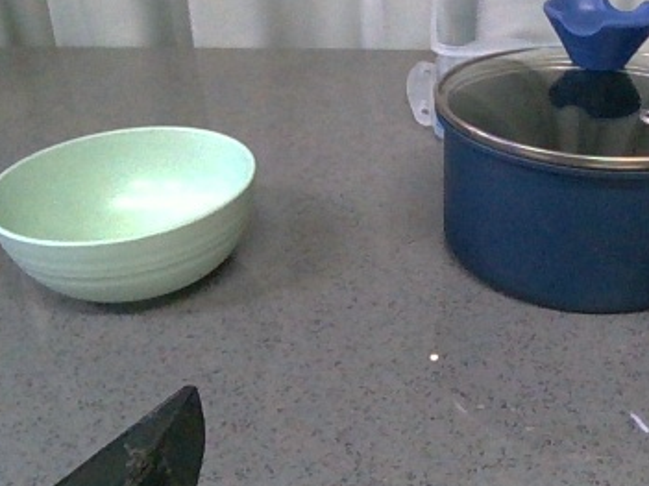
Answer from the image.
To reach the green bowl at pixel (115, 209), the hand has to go left.
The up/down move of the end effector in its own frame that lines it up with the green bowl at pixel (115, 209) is 133mm down.
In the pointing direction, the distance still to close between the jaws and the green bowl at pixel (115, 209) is 313mm.
